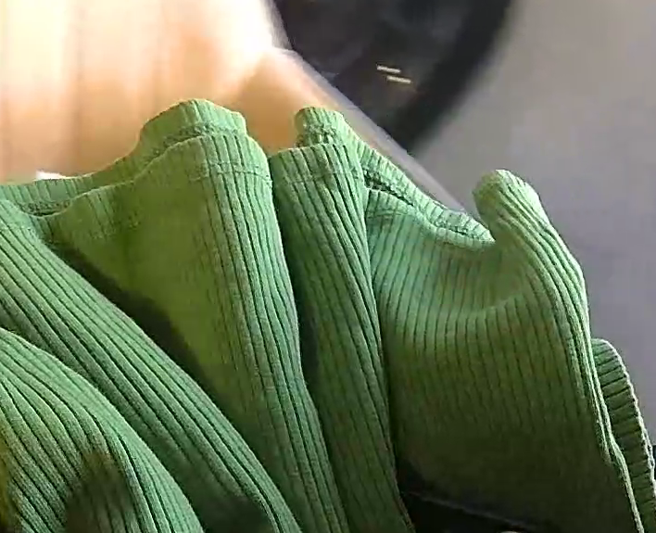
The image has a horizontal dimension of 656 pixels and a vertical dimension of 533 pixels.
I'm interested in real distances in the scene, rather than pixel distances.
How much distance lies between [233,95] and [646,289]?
0.848 meters

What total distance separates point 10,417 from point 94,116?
346 mm

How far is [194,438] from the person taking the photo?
0.106 meters

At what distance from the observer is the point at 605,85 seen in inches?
37.26

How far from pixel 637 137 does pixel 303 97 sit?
72.5 cm

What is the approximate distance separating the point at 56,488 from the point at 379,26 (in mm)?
923

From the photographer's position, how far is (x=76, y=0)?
13.72 inches

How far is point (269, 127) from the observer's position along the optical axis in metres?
0.409

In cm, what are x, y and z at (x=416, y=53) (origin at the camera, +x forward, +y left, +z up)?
(93.2, -13.2, 29.8)

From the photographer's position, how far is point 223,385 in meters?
0.112

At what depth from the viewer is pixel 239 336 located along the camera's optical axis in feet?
0.371

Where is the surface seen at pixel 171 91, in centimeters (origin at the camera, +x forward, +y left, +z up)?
(40.9, 9.0, 10.9)

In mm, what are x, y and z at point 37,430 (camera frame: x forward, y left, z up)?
(90, 41, -23)

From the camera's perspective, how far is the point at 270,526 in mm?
107

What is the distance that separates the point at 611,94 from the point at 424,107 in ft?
0.930

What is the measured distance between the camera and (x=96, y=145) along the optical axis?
0.414m

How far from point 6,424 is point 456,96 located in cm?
98.5

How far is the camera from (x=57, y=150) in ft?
1.320
